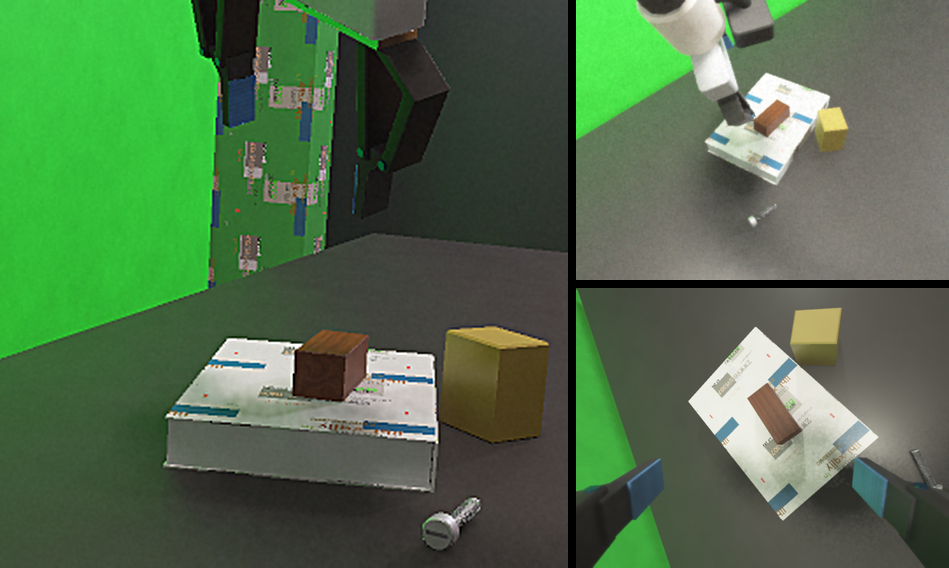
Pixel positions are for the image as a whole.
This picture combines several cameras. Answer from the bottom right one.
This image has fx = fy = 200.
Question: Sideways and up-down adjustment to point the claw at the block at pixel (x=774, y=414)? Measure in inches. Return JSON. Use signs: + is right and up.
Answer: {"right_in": 0.7, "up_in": 0.6}

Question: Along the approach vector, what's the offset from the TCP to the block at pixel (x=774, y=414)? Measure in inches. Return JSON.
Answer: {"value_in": 4.6}

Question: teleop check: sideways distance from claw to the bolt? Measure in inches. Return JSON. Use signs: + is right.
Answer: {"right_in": 6.8}

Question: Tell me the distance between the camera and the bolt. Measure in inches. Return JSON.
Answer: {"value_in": 8.3}

